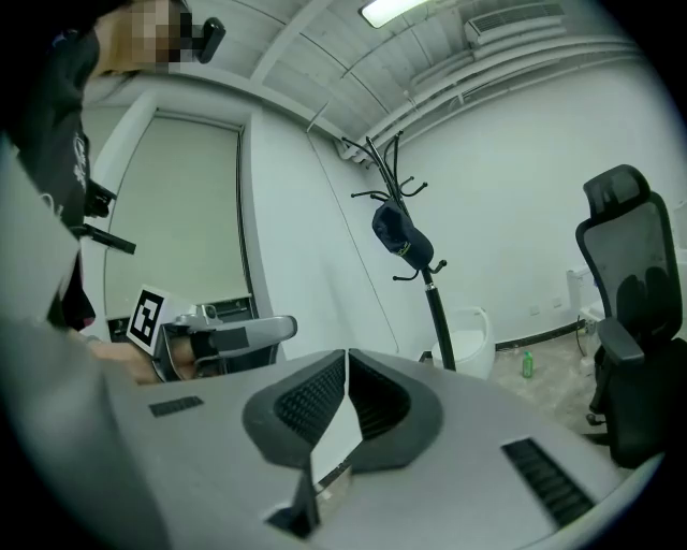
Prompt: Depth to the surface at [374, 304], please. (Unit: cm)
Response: 127.8

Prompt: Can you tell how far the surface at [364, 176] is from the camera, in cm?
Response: 207.3

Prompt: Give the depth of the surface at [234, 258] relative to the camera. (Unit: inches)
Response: 32.6

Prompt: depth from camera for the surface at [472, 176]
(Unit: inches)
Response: 48.9

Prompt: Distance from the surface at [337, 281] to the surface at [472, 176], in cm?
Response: 169.6

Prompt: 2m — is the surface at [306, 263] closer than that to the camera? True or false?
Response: true

